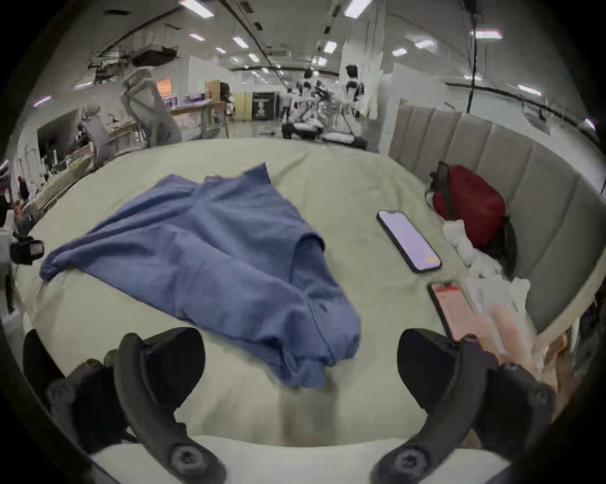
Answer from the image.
Point (393, 342) and point (171, 169) differ in depth, and the closer of them is point (393, 342).
In the comparison between point (438, 149) and point (191, 316), the closer to the camera is point (191, 316).
Of point (395, 176) and point (307, 140), the camera is closer to point (395, 176).
Point (249, 225) is at a depth of 0.228 m.
